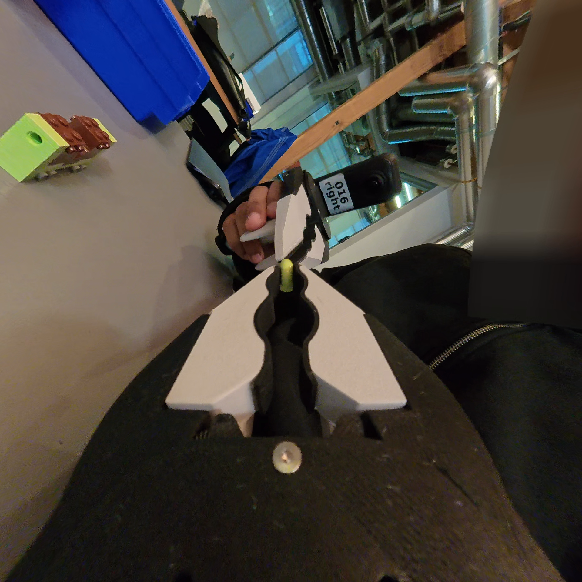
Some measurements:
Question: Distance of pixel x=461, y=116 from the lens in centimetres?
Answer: From where the picture was taken, pixel x=461, y=116 is about 219 cm away.

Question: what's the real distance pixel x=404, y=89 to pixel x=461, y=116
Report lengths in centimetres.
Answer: Pixel x=404, y=89 and pixel x=461, y=116 sit about 80 cm from each other.

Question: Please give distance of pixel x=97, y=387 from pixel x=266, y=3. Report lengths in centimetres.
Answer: The vector from pixel x=97, y=387 to pixel x=266, y=3 has a length of 747 cm.

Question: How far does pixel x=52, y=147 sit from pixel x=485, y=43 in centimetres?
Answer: The distance from pixel x=485, y=43 to pixel x=52, y=147 is 308 cm.

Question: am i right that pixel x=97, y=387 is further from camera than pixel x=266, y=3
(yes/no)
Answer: No

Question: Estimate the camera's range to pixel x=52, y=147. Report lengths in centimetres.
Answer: Relative to the camera, pixel x=52, y=147 sits at a depth of 12 cm.

